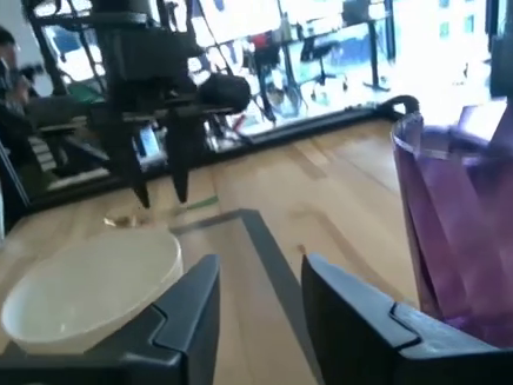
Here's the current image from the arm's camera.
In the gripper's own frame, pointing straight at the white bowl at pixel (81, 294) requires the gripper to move down.
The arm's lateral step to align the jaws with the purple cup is 9.7 cm right.
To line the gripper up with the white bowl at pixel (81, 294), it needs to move 15.3 cm left.
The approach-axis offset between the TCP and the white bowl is 21.4 cm.
